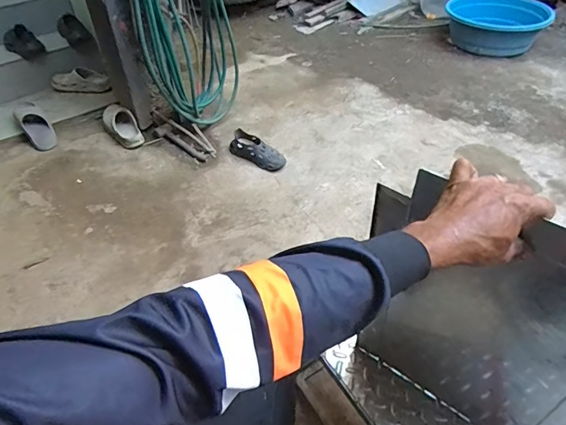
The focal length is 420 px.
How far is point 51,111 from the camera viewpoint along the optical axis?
1.96 meters

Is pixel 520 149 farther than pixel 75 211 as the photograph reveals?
Yes

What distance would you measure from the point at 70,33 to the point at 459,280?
6.813 ft

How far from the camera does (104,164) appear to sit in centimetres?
176.4

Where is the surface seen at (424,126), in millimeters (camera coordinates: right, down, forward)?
(697, -428, 2057)

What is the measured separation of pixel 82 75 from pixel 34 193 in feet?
2.29

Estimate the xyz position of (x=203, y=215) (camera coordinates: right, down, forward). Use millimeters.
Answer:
(-300, 9, 1580)

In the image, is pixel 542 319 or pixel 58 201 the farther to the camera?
pixel 58 201

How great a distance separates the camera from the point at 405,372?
2.761ft

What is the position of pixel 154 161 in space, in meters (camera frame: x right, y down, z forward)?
(-0.556, -0.222, 1.791)

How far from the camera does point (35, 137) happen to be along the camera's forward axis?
1.76 meters

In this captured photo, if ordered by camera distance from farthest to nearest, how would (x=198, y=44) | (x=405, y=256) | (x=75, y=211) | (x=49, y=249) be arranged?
1. (x=198, y=44)
2. (x=75, y=211)
3. (x=49, y=249)
4. (x=405, y=256)

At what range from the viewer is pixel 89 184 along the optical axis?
1660 mm

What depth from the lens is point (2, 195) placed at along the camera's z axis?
1575mm

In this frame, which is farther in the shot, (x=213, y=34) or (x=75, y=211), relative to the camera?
(x=213, y=34)

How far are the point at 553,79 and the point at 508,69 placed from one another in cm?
24.5

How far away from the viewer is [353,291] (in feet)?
1.15

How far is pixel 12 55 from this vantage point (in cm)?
191.2

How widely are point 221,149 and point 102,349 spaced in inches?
66.62

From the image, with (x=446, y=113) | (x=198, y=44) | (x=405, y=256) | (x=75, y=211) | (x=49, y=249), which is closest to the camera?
(x=405, y=256)

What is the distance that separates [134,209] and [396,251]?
1387mm

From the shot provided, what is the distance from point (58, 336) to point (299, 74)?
2515mm

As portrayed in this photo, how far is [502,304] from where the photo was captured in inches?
45.97
